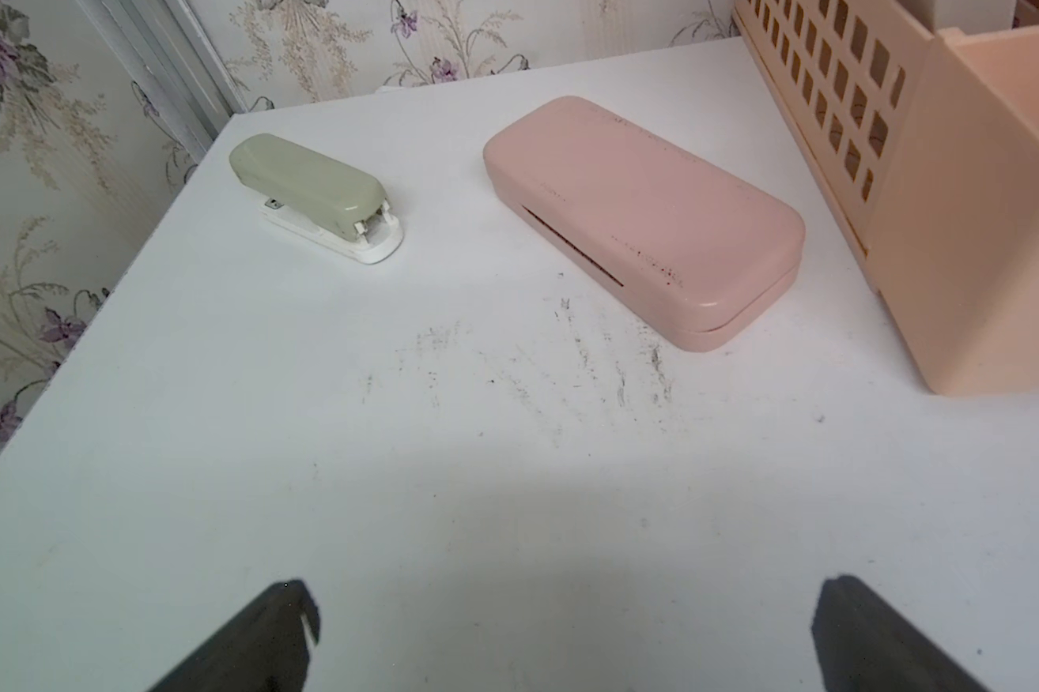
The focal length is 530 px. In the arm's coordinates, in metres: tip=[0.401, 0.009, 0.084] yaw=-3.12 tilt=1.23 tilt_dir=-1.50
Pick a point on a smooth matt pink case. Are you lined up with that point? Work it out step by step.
Smooth matt pink case: at (638, 205)
Going straight down, the gripper lands at: (607, 688)
Offset right in the picture ~ 0.026 m
Offset up in the picture ~ 0.159 m
Picture right, in the arm's axes = (cos(yaw), sin(yaw)) = (cos(-3.12), sin(-3.12)) = (-1.000, -0.022)
Picture up, in the arm's axes = (-sin(yaw), cos(yaw)) = (0.022, -1.000)
Move = offset right * picture right + offset up * picture up = 0.026 * (-1.000, -0.022) + 0.159 * (0.022, -1.000) = (-0.023, -0.160) m
Goal = tip + move = (0.401, 0.009) + (-0.023, -0.160) = (0.378, -0.151) m
Distance to move = sqrt((-0.023)**2 + (-0.160)**2) = 0.162 m
Lined up (within 0.02 m)? 0.162 >= 0.02, so no
